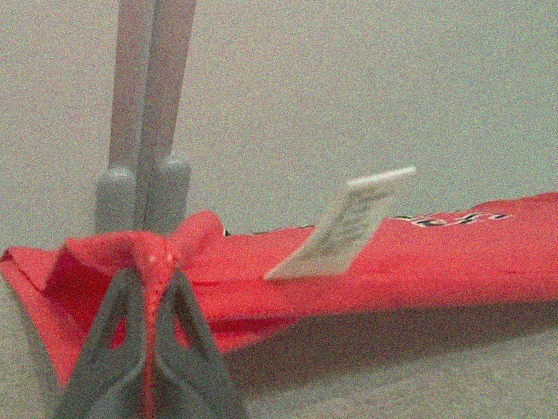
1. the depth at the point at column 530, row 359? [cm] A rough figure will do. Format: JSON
{"estimate_cm": 21}
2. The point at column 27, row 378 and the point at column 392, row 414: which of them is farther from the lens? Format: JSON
{"estimate": "point at column 392, row 414"}
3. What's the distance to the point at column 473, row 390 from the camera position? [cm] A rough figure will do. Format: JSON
{"estimate_cm": 18}
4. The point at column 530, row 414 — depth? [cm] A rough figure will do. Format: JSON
{"estimate_cm": 18}
